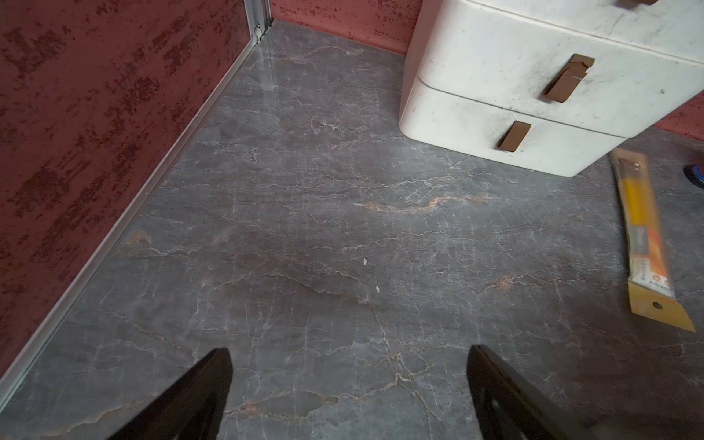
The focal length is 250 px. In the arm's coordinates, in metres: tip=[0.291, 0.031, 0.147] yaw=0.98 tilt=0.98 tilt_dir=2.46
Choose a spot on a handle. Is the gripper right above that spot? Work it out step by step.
Handle: pixel (558, 90)
Spot straight below the gripper: (328, 362)
Error right in the picture ≈ 0.213 m
Error up in the picture ≈ 0.220 m
Picture right, in the arm's axes = (cos(yaw), sin(yaw)) = (cos(0.98), sin(0.98)) = (0.557, 0.830)
Picture up, in the arm's axes = (-sin(yaw), cos(yaw)) = (-0.830, 0.557)
Move = error right * picture right + error up * picture up = 0.213 * (0.557, 0.830) + 0.220 * (-0.830, 0.557) = (-0.064, 0.299) m
Target = tip + move = (0.291, 0.031) + (-0.064, 0.299) = (0.227, 0.330) m
Distance to move = sqrt((-0.064)^2 + 0.299^2) = 0.306 m
Lined up (within 0.02 m)? 0.306 >= 0.02, so no
